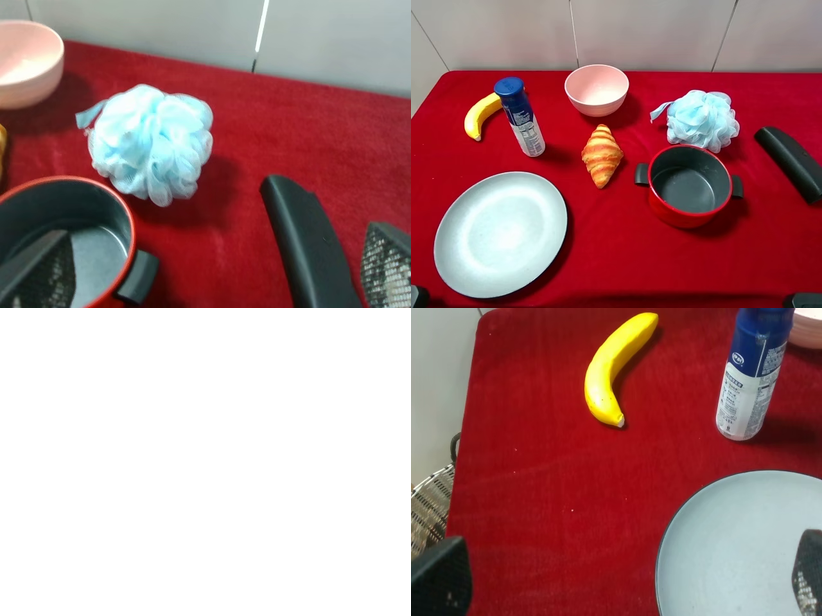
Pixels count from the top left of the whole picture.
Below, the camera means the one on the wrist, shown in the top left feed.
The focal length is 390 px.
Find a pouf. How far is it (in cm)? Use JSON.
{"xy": [153, 142], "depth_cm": 40.6}
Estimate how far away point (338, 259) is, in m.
0.399
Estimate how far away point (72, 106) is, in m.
0.567
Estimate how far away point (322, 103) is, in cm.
62.1
